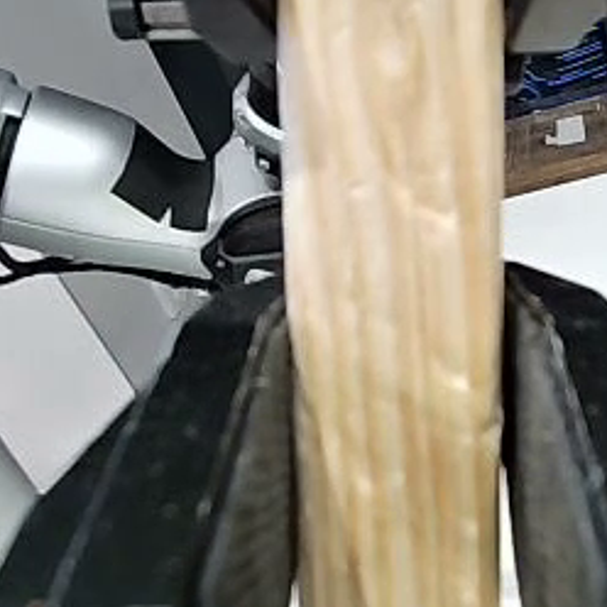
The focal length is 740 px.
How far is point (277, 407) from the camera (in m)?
0.074
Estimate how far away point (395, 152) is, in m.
0.075
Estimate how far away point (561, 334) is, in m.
0.073
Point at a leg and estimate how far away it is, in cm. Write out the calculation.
Location: (380, 219)
Edge pixels: (286, 195), (503, 190)
Apparent size = sqrt((503 - 286)^2 + (195 - 190)^2) = 217 px
Real size ≈ 2.2 cm
Distance from the camera = focal length * real size / apparent size = 740 * 2.2 / 217 = 7.5 cm
